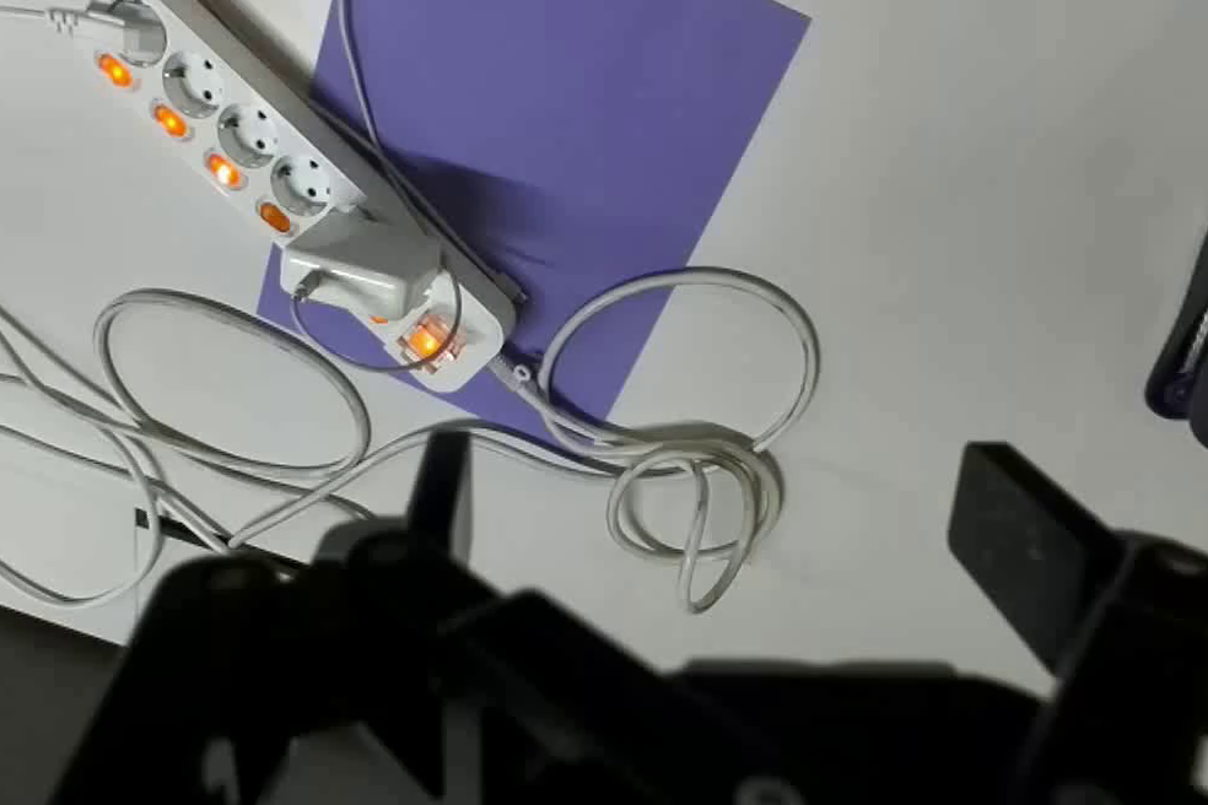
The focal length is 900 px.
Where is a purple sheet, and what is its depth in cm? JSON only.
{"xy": [570, 106], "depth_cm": 53.7}
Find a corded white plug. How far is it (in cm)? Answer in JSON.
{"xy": [117, 33], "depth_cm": 51.1}
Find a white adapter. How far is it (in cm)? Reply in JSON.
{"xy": [367, 259], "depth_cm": 49.6}
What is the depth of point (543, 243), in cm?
57.9
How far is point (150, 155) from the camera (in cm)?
60.9
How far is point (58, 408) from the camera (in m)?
0.727
